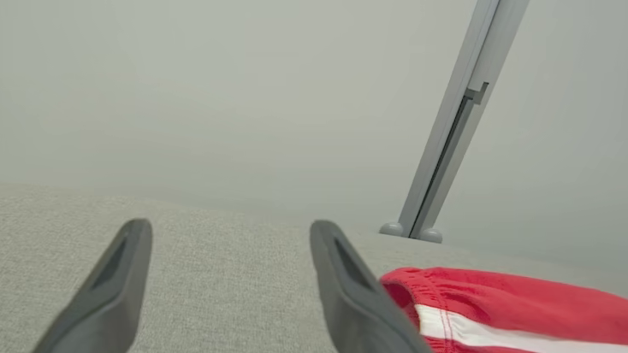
Taking depth into account, what's the distance between the point at (139,150) and the point at (133,304) (cm)? Return JSON.
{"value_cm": 69.0}
Taking depth into account, what's the distance between the point at (192,108) and the point at (378,194) (cm)? Return JSON.
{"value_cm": 35.5}
Taking depth into account, what's the distance between the point at (596,165) and the point at (506,74) (cm)? Return JSON.
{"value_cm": 23.0}
Which of these is closer to the viewer: the point at (264,265) or the point at (133,304)? Return JSON.
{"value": "point at (133,304)"}
Distance of the point at (378,194) from the lens (cm)? Return JSON.
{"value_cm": 76.7}
Guess how far the point at (139,150) is from the lens. Give it in cm. Return JSON.
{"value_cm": 70.8}
